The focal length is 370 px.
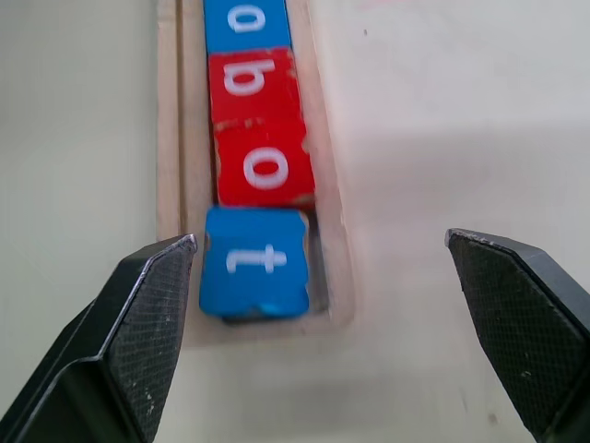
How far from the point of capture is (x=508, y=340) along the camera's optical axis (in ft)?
0.245

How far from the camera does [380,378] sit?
0.356ft

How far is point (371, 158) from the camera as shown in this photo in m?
0.134

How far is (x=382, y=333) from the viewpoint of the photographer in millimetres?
113

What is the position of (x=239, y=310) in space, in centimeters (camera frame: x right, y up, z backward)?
(-1.4, -2.5, -10.3)

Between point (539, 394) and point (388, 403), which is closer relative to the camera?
point (539, 394)

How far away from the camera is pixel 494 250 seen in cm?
7.9

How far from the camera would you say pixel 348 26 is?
0.155 m

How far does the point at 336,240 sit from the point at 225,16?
98mm

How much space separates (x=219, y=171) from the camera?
0.120m

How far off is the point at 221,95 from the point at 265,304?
7.4 cm

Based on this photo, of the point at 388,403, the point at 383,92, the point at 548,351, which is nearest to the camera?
the point at 548,351

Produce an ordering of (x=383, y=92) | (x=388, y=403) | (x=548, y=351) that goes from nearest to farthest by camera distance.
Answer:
(x=548, y=351) → (x=388, y=403) → (x=383, y=92)

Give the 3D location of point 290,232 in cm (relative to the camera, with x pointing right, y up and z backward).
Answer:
(0.0, -0.3, -11.2)

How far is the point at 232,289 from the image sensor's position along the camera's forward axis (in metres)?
0.104

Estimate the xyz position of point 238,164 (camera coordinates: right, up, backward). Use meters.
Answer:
(-0.017, 0.019, -0.120)

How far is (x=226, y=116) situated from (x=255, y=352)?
0.256ft

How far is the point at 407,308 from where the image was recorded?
114 millimetres

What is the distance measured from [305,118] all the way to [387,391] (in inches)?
3.83

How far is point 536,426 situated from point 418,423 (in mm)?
44

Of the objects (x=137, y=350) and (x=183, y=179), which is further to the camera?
(x=183, y=179)

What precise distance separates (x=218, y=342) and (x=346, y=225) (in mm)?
56

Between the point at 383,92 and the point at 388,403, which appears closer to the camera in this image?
the point at 388,403
